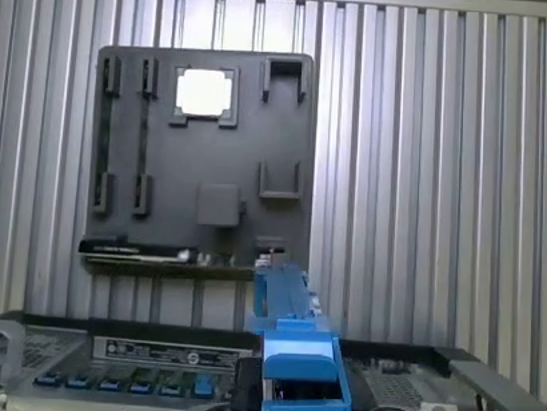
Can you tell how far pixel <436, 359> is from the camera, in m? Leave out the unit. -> 0.464
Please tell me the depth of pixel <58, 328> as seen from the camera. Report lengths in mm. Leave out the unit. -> 477
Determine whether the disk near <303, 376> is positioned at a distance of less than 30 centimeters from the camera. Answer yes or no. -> yes
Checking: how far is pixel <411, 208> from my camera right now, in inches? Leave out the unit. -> 19.8
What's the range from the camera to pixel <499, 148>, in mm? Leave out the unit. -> 509
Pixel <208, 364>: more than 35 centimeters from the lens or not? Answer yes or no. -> yes
